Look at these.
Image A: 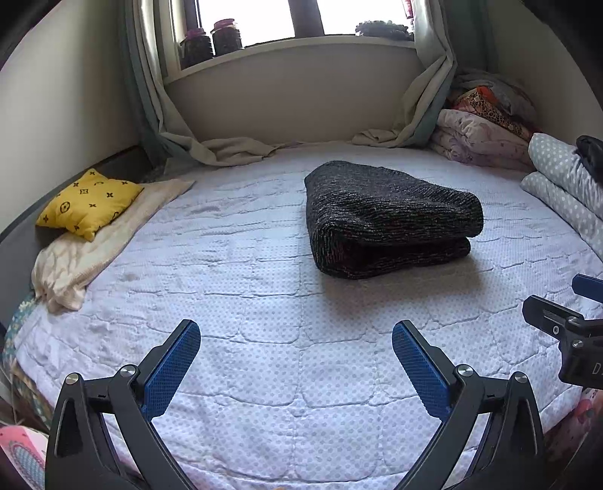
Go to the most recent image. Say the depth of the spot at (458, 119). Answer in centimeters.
The distance from the camera to the spot at (458, 119) comes out to 55.6 cm.
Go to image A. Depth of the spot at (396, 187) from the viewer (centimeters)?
The distance from the camera to the spot at (396, 187) comes out to 34.2 cm.
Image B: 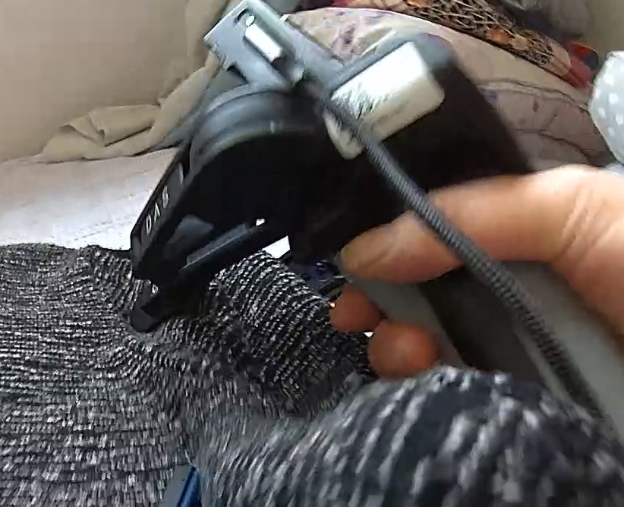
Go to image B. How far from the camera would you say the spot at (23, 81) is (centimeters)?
From where the picture was taken, the spot at (23, 81) is about 61.4 cm away.
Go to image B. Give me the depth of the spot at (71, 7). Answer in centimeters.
The depth at the spot at (71, 7) is 60.2 cm.
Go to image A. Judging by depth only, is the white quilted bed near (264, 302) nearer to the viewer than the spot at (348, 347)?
No
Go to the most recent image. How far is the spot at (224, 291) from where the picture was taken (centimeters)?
From the lens, the spot at (224, 291) is about 13.7 cm away.
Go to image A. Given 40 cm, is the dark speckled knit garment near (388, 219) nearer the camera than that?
Yes
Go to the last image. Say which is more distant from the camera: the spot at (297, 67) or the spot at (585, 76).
From the camera's viewpoint, the farther of the spot at (297, 67) and the spot at (585, 76) is the spot at (585, 76).
